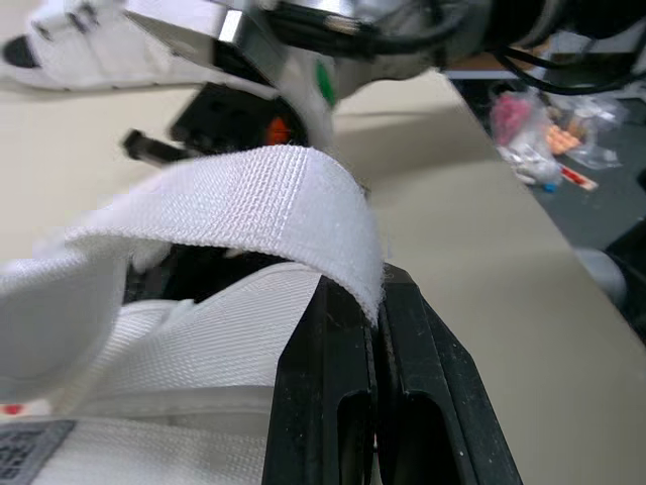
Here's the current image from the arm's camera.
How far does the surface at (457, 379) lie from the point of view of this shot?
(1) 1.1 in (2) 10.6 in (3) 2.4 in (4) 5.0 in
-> 3
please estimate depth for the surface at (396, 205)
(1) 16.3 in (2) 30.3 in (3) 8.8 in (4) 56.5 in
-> 3
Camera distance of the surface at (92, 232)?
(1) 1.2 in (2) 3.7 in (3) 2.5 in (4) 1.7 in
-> 3
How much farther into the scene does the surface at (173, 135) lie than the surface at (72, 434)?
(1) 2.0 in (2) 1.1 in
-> 1
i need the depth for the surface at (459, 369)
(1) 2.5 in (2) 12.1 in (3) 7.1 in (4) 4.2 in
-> 1
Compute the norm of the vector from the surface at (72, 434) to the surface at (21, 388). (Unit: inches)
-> 0.9 in.
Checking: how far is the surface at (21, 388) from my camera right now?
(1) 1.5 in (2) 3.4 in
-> 2
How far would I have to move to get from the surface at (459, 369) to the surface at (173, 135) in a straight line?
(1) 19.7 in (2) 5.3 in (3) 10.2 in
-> 2
